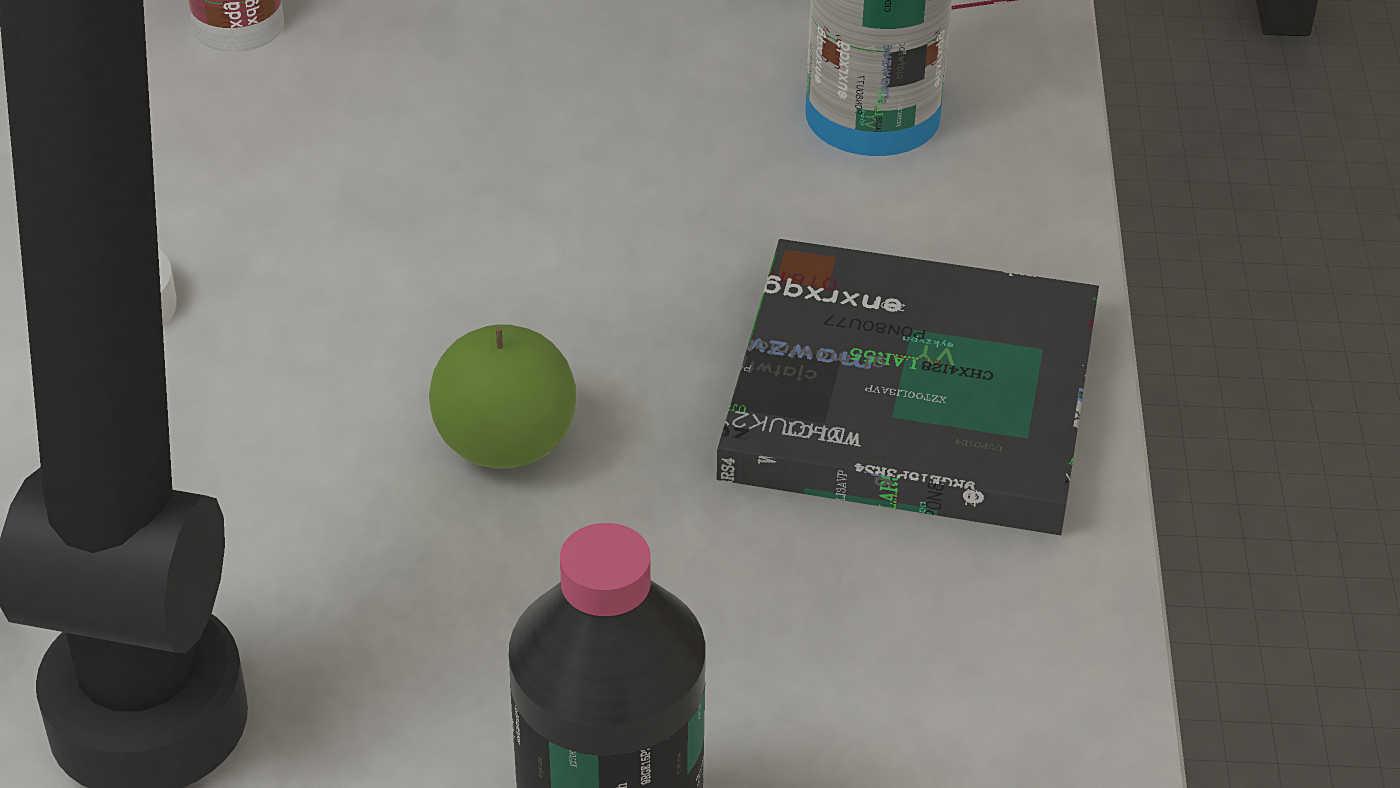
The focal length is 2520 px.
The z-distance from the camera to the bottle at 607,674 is 33.0 inches.
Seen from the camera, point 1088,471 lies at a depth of 42.5 inches.
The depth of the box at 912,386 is 42.8 inches.
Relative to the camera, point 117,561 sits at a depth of 34.6 inches.
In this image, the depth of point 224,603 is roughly 40.2 inches.
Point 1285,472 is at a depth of 84.8 inches.
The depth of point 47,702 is 37.0 inches.
